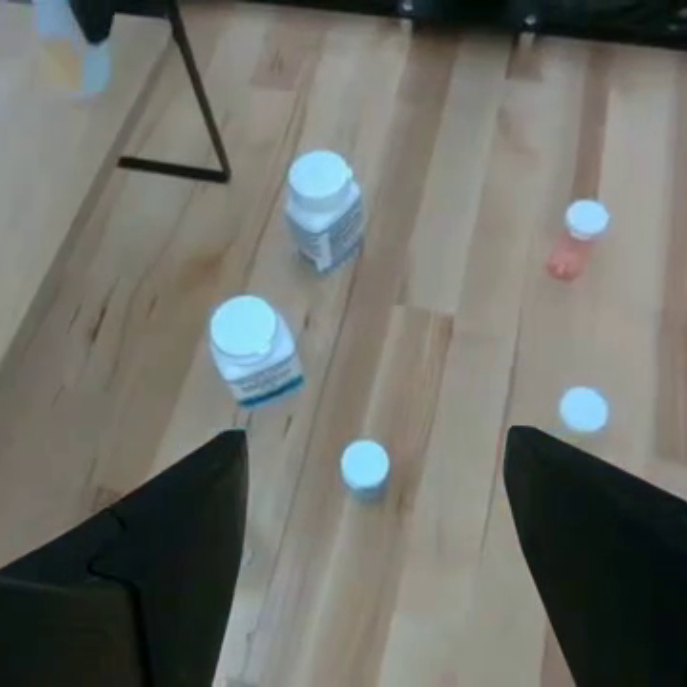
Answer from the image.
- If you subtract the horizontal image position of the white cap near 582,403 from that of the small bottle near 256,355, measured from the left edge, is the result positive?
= no
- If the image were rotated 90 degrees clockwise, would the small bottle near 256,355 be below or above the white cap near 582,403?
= above
